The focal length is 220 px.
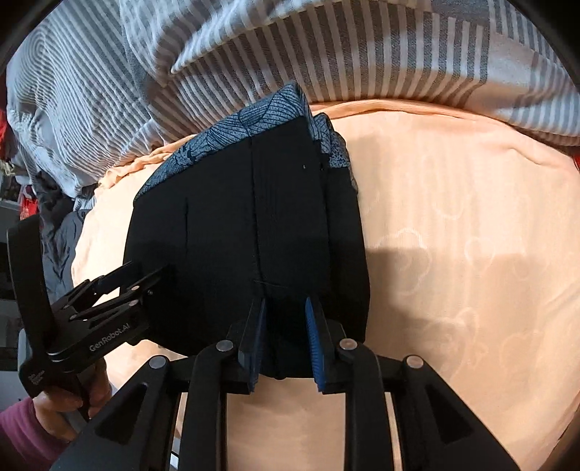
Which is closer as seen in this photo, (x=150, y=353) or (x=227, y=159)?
(x=227, y=159)

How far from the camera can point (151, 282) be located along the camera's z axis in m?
0.157

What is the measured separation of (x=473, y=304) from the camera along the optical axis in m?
0.119

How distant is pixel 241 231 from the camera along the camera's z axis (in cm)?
13.9

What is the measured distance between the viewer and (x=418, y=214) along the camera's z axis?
0.155 metres

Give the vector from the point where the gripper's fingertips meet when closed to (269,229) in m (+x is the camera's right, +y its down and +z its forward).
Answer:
(-0.011, -0.047, 0.003)

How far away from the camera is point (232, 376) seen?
0.066 metres

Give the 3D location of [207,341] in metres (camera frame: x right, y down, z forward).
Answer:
(-0.058, 0.070, 0.148)

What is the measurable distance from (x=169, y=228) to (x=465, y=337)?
25.7 centimetres

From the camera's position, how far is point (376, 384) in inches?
2.22

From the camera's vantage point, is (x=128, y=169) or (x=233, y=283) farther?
(x=128, y=169)

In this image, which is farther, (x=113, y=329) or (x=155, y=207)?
(x=155, y=207)

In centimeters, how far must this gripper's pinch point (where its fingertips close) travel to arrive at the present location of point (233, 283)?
3.9

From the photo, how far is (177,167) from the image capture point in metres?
0.182

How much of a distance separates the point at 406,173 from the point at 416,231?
53 mm

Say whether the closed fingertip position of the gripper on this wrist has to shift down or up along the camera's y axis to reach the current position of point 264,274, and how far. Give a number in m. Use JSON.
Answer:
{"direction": "up", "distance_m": 0.021}

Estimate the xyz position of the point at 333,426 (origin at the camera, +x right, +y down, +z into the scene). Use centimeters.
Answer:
(3.8, 14.4, 13.5)

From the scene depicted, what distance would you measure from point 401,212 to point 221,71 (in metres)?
0.214

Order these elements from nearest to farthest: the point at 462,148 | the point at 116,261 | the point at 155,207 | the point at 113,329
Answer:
the point at 113,329, the point at 462,148, the point at 155,207, the point at 116,261

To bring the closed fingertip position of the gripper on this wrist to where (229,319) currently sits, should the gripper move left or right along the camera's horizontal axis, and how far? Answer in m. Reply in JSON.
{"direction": "left", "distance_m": 0.039}

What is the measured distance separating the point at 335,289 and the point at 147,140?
0.338 metres

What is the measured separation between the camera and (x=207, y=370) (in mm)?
63

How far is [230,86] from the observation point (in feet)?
0.608

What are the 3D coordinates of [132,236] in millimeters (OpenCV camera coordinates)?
(-183, -13, 222)

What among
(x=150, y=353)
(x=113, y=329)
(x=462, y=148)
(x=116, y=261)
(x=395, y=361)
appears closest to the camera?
(x=395, y=361)

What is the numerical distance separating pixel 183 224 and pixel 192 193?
2.6 cm

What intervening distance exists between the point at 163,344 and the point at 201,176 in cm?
15.0
